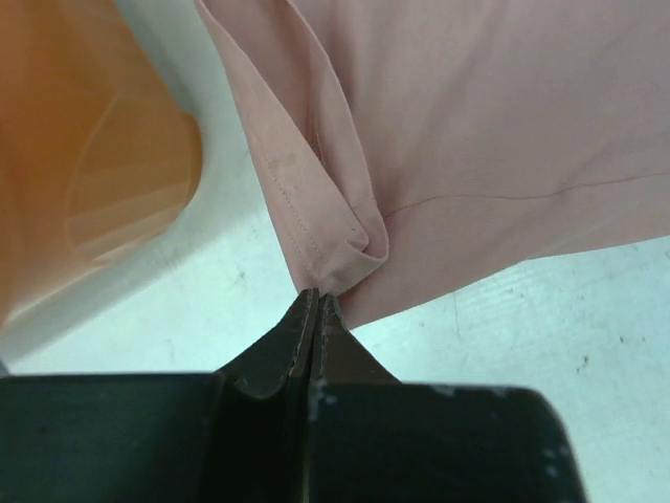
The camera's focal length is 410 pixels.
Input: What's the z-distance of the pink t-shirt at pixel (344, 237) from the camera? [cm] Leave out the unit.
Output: 21
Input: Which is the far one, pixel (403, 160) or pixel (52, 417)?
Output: pixel (403, 160)
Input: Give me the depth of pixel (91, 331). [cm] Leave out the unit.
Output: 36
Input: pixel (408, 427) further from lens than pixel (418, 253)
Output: No.
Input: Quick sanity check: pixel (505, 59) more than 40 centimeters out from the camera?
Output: No.
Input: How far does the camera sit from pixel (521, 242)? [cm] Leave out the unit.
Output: 24
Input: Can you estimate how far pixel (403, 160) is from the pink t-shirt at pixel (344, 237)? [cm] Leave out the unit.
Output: 6
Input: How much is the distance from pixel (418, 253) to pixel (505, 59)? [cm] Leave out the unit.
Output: 11
